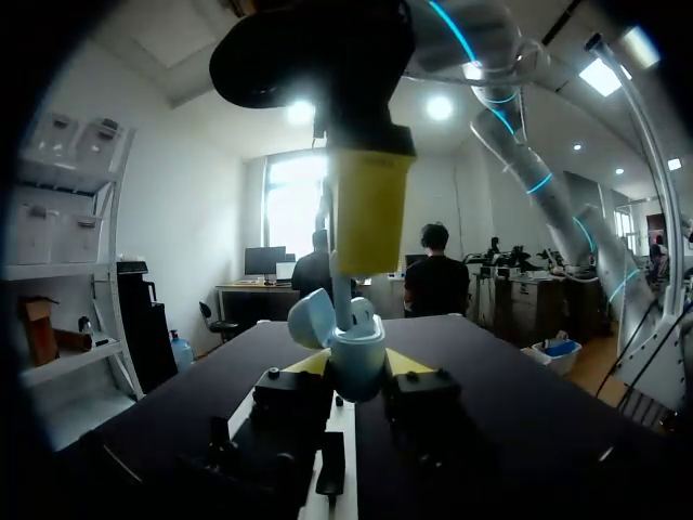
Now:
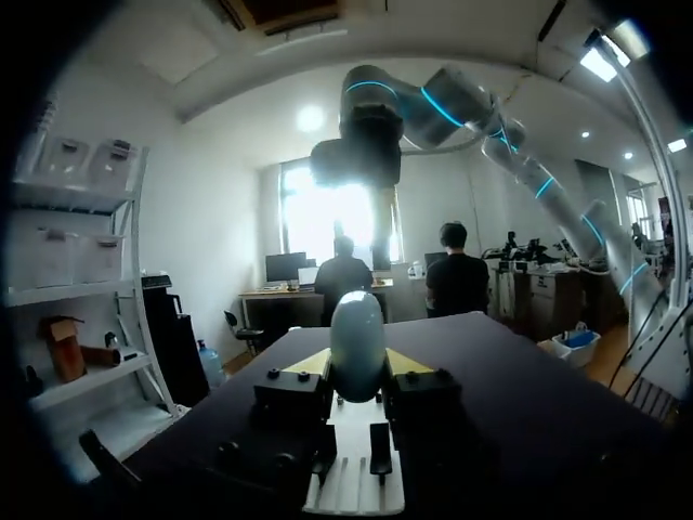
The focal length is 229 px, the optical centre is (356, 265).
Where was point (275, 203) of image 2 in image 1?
[259, 195]
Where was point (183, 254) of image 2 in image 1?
[162, 240]
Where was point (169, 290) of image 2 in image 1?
[145, 277]
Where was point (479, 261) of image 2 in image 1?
[460, 264]
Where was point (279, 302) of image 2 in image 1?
[256, 296]
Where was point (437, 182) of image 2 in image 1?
[423, 184]
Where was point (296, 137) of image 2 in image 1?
[285, 129]
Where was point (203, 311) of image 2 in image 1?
[178, 300]
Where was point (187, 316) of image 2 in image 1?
[161, 305]
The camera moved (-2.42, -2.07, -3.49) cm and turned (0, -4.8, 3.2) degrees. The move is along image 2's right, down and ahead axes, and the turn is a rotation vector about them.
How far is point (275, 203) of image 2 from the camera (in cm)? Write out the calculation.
Same point in image 1: (259, 195)
Lens distortion: too large to triangulate
Depth ≈ 299.0 cm
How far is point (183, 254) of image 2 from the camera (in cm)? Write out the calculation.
Same point in image 1: (162, 240)
Lens distortion: too large to triangulate
Depth ≈ 164.7 cm
